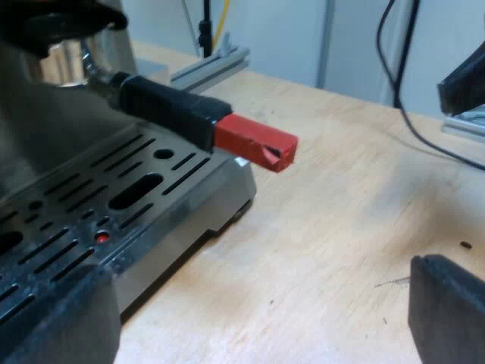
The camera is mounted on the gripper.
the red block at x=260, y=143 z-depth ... 9.9 inches
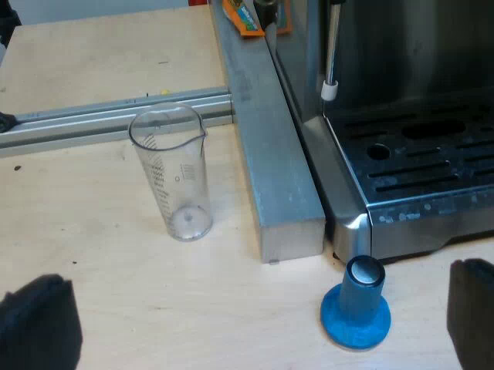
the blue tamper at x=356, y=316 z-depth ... 12.6 inches
